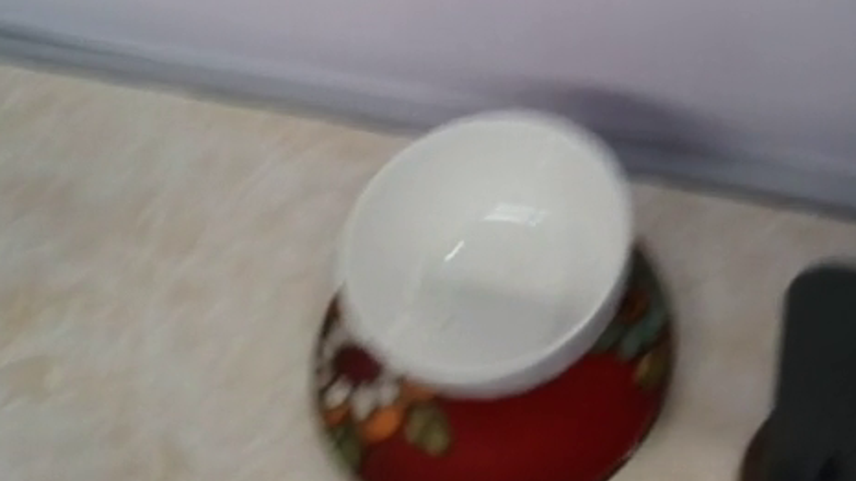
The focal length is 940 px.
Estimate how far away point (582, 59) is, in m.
0.449
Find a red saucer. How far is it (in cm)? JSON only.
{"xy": [453, 459], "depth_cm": 38.7}
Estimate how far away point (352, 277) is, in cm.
37.1
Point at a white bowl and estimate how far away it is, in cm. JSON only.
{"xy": [486, 246], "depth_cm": 41.1}
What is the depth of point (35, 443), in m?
0.434
